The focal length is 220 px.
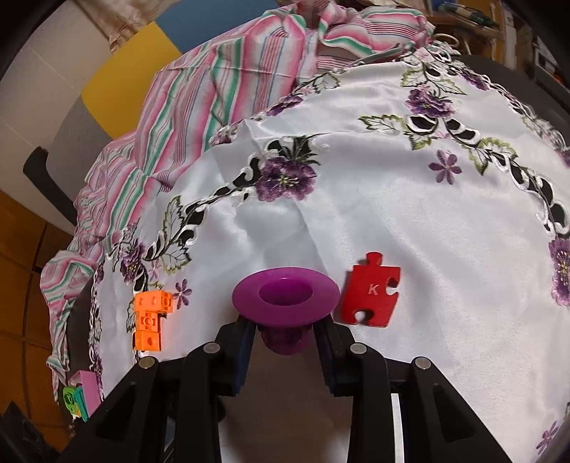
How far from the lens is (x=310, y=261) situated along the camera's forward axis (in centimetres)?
15.4

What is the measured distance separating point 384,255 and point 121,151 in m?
0.691

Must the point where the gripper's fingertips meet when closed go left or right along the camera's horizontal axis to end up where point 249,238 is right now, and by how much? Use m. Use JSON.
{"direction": "left", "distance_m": 0.030}

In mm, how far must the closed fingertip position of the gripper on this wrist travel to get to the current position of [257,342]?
40

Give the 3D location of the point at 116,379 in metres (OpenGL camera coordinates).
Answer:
(-0.223, -0.173, -0.188)

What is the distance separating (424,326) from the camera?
0.109 meters

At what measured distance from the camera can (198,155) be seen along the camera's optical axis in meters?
0.411

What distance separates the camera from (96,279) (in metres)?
0.302

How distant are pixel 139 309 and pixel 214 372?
0.161 m

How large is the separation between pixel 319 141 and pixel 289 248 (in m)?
0.097

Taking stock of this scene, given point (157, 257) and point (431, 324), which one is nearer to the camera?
point (431, 324)

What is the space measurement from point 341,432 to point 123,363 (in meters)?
0.258

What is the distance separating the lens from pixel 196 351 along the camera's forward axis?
0.074 meters

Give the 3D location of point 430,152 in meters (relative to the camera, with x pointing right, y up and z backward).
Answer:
(0.118, 0.078, -0.134)

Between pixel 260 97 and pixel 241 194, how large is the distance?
0.784 feet

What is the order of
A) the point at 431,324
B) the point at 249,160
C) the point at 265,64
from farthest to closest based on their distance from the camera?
1. the point at 265,64
2. the point at 249,160
3. the point at 431,324

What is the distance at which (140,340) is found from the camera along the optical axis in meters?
0.166

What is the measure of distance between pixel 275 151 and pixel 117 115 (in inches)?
28.80

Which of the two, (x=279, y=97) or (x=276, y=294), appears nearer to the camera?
(x=276, y=294)

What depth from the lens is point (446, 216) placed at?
0.417 feet

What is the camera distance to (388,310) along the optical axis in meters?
0.113

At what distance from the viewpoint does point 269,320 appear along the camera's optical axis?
0.305 ft

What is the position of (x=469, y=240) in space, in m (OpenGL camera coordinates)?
(0.132, 0.006, -0.114)

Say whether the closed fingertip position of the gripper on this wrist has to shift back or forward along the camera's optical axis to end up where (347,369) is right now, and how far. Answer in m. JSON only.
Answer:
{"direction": "back", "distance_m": 0.058}

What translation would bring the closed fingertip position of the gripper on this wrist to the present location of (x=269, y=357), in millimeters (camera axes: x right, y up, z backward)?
(-10, -39, -10)

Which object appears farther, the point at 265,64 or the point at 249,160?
the point at 265,64

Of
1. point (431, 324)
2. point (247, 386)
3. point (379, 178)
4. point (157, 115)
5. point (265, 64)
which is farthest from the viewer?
point (157, 115)
